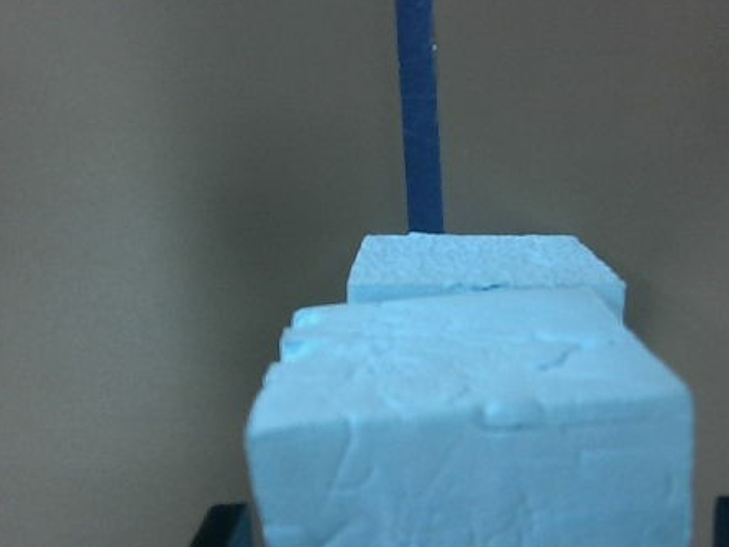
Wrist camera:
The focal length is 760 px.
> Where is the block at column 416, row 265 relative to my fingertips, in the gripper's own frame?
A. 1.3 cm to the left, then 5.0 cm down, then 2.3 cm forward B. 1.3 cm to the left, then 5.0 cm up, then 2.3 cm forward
B
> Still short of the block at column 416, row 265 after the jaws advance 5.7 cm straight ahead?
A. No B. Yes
A
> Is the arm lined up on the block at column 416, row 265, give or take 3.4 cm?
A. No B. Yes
A
